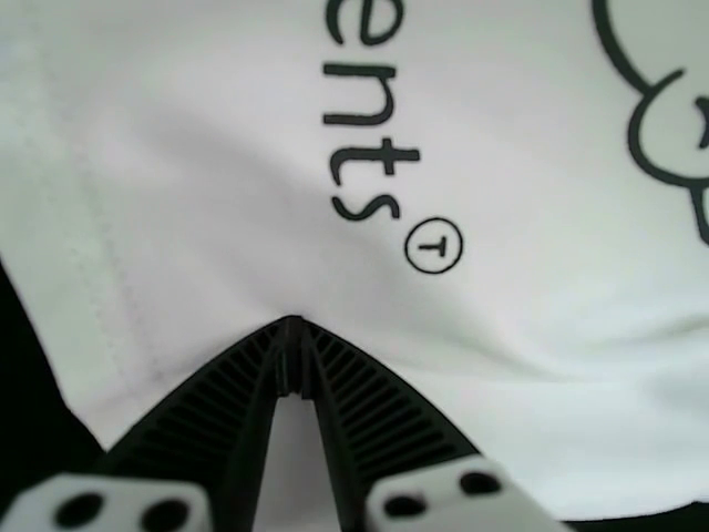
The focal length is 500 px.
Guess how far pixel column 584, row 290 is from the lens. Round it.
Approx. 14 centimeters.
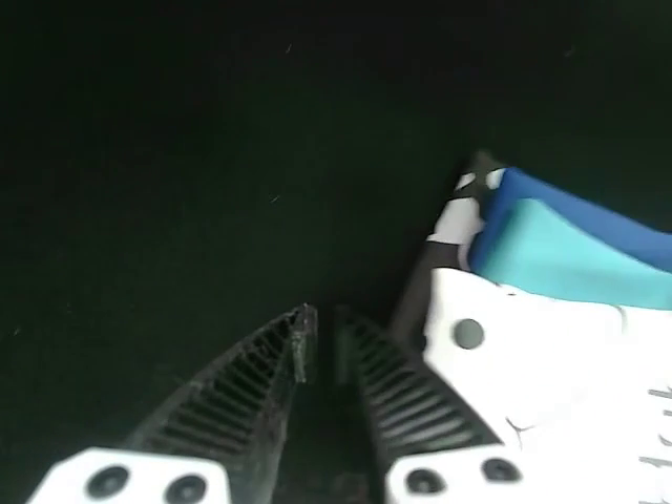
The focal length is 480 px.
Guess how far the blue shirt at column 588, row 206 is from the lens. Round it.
Approx. 18 centimeters.
